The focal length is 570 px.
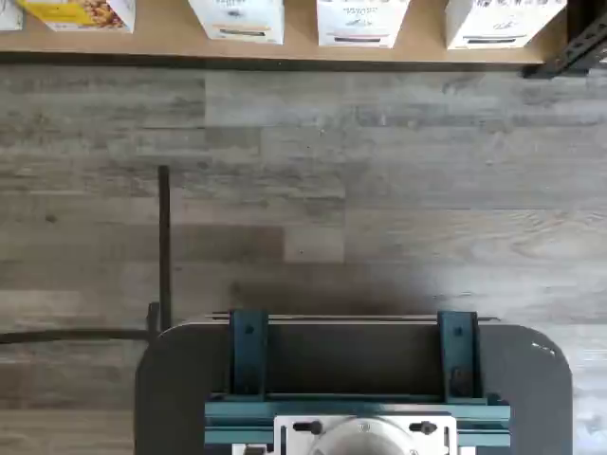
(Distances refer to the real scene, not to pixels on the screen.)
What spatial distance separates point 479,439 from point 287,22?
2.239 feet

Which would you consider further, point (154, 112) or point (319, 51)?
point (154, 112)

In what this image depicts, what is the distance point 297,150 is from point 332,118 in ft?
0.267

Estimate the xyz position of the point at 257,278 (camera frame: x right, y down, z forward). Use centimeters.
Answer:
(-9.4, 7.0, 98.6)

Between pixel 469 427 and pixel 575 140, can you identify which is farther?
pixel 575 140

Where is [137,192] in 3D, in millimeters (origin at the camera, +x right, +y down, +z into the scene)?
(-301, -78, 995)

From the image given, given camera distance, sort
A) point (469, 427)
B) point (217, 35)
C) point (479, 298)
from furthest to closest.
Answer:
point (479, 298) > point (217, 35) > point (469, 427)

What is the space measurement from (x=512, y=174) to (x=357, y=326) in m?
0.486

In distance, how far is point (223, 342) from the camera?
2.132 feet

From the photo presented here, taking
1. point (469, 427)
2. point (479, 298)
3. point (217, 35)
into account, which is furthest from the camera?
point (479, 298)

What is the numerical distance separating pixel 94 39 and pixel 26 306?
1.531ft

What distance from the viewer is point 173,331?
2.151 feet

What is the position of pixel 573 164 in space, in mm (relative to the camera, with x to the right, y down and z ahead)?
(444, -125, 978)

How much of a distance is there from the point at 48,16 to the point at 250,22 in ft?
1.005

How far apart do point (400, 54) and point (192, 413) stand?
0.627 metres

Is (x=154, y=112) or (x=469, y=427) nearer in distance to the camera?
(x=469, y=427)

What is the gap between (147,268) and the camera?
3.255 ft

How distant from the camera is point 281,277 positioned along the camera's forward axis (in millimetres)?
985

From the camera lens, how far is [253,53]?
92.3 cm

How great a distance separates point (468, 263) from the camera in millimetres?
977

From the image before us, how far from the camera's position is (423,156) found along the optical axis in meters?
0.984

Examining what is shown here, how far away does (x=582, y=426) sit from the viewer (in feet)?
3.151

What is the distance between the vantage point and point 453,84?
98.7cm
